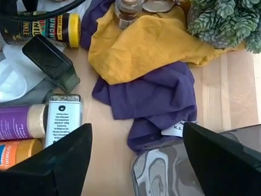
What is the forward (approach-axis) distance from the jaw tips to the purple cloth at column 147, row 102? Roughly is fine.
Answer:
16 centimeters
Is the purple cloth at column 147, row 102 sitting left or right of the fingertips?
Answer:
Right
